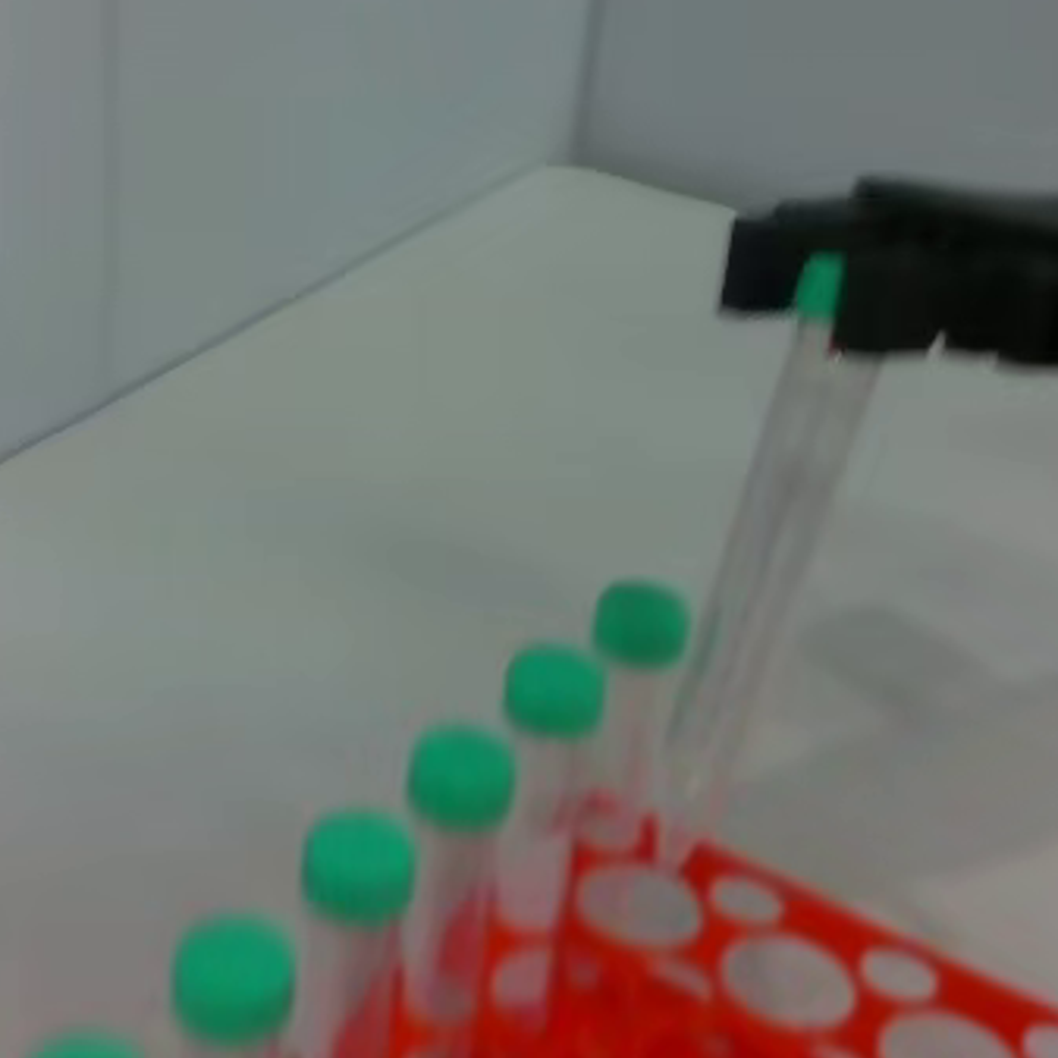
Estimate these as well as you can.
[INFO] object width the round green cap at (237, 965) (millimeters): 20
